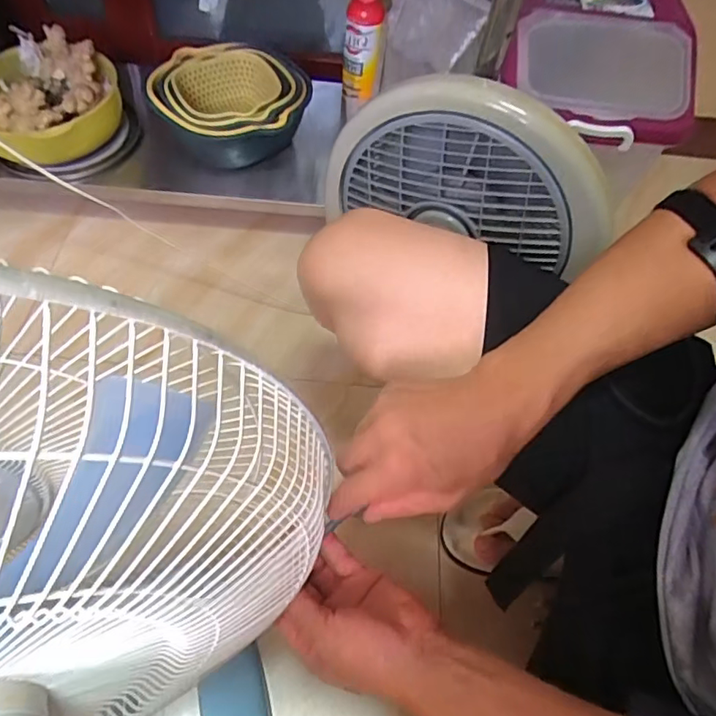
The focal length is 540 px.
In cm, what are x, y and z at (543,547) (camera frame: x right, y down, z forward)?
(15.1, 15.5, 45.4)

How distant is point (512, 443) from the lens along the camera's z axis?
1.108 feet

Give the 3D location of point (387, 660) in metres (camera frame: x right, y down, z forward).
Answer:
(0.019, 0.193, 0.353)

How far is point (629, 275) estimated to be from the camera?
0.342m

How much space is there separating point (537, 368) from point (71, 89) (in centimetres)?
89.0

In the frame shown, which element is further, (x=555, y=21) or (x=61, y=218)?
(x=61, y=218)

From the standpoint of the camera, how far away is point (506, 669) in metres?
0.355

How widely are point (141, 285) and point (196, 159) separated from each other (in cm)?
23.5

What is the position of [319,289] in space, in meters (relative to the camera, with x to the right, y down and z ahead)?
(-0.033, -0.058, 0.461)

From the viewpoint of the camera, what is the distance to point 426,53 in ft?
2.591

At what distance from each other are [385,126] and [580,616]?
1.661 feet

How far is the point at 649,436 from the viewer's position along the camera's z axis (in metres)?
0.411

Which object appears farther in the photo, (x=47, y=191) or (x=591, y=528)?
(x=47, y=191)

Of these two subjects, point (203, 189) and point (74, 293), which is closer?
point (74, 293)

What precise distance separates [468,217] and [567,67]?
300mm

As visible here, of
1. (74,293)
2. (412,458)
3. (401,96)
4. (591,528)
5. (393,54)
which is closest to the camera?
(74,293)

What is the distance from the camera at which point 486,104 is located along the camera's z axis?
1.858 ft

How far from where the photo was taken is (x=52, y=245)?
93.9 cm

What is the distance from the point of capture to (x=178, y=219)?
0.889 m

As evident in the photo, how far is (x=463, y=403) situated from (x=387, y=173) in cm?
38.8

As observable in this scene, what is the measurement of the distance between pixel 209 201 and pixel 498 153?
0.470 metres

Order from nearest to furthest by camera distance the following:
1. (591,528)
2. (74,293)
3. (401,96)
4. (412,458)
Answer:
(74,293) < (412,458) < (591,528) < (401,96)

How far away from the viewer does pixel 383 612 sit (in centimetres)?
38.5
